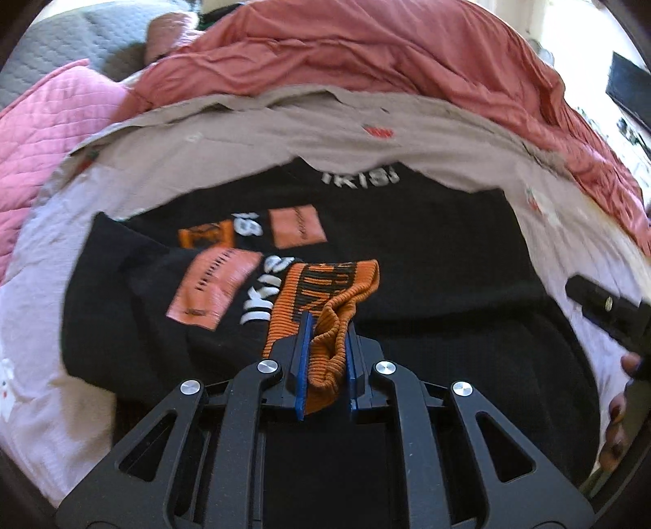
What's the distance to the surface at x=186, y=189 from the camera position? Reply in plain English.
Somewhere near 0.268 m.
What distance is the surface at x=296, y=153 from the camera at? Reply in plain English.
It's about 0.316 m away.
Distance, the surface at x=240, y=211 to the surface at x=515, y=284? Reply in plain English.
They're about 0.274 m apart.
Which has the lower depth value, the surface at x=200, y=295 or the surface at x=298, y=193? Reply in plain English.
Should be the surface at x=200, y=295.
Which is nearest the camera out of the surface at x=515, y=284 and the surface at x=132, y=152? Reply in plain English.
The surface at x=515, y=284 is nearer the lens.
Report the point-to-point distance between the surface at x=296, y=153 and the surface at x=200, y=295. Reply in plain English.
approx 0.241 m
